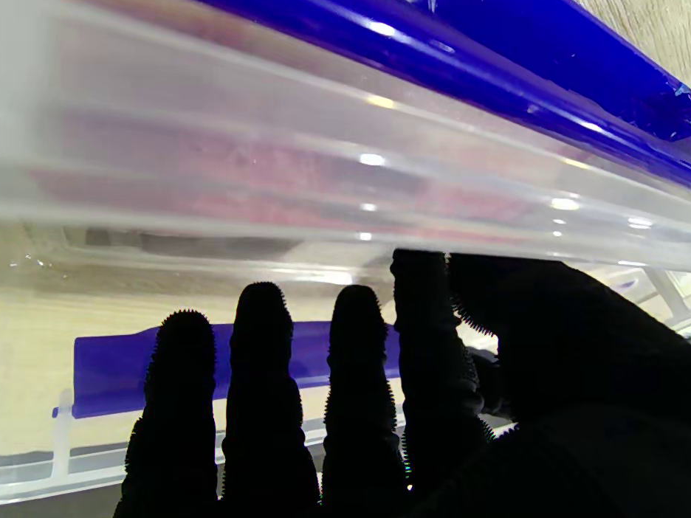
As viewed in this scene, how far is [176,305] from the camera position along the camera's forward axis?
6.82 inches

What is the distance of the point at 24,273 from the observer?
0.137 metres

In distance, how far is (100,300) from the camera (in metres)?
0.163

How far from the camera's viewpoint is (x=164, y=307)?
175 millimetres

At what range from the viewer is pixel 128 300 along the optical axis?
0.168m

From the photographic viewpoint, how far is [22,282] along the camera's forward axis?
0.142 metres

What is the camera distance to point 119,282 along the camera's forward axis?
15.3 centimetres

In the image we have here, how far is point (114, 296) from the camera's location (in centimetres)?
16.4
